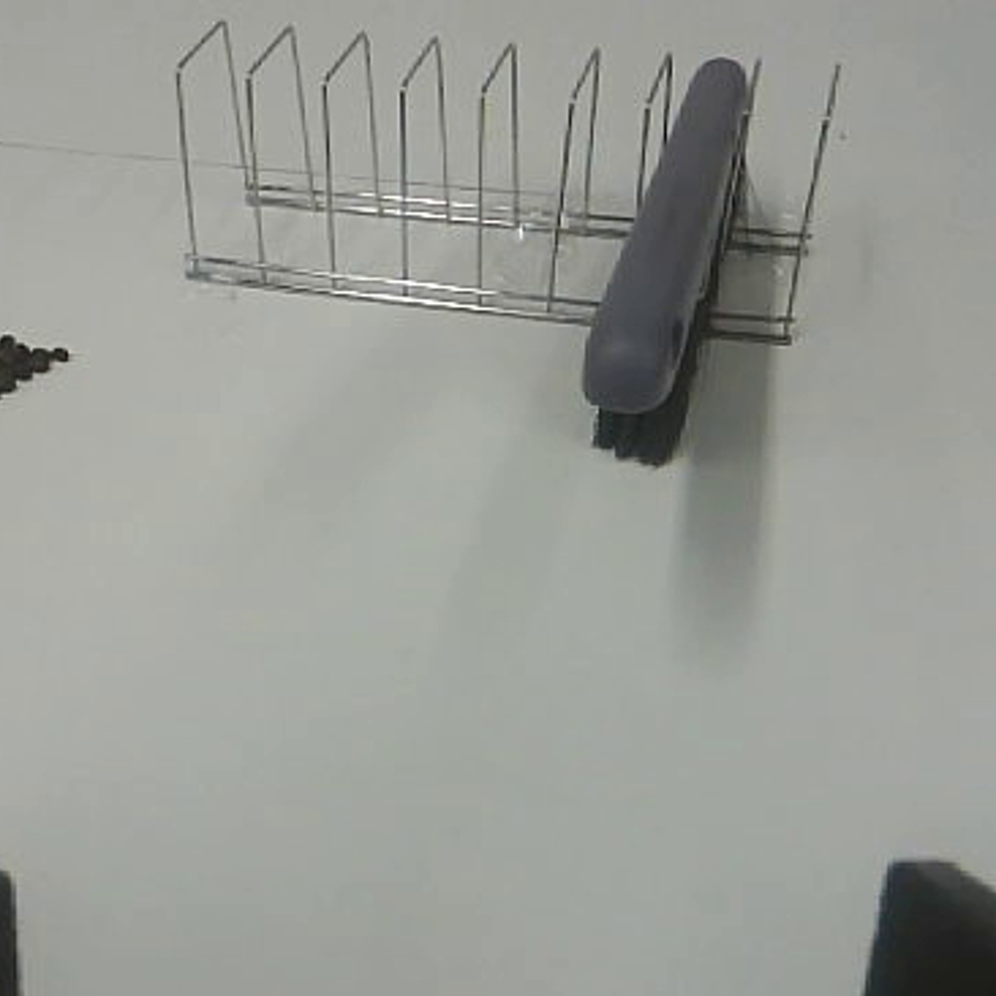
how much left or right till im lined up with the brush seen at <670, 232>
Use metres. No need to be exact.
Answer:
It's 0.09 metres to the right.
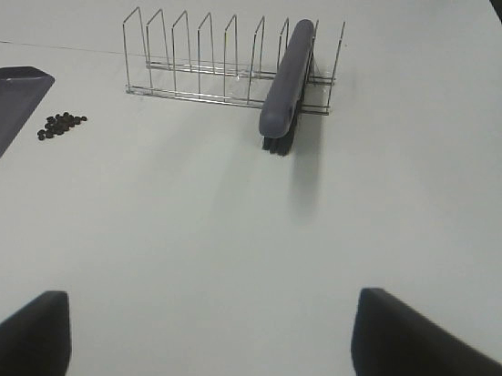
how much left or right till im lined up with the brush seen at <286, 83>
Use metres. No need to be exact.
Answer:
It's 0.09 metres to the right.
